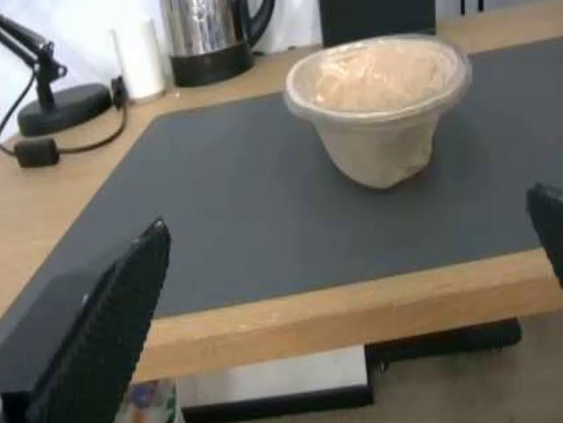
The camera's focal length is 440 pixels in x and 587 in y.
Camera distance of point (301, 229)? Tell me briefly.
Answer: Looking through the camera, point (301, 229) is about 321 millimeters away.
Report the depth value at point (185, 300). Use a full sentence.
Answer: In this image, the depth of point (185, 300) is roughly 284 millimeters.
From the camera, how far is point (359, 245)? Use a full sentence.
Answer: From where the picture was taken, point (359, 245) is about 290 millimeters away.
